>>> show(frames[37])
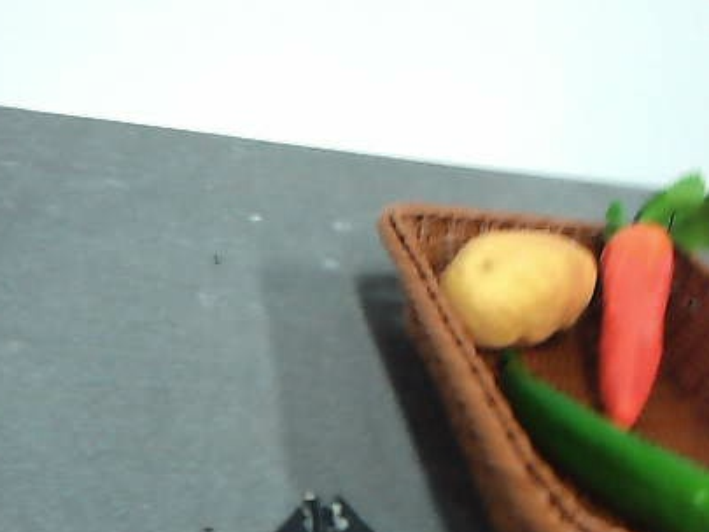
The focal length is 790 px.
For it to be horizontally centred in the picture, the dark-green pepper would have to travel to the left.
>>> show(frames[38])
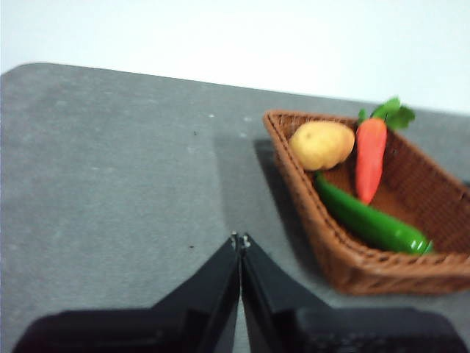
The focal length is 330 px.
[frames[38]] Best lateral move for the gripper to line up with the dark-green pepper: right.
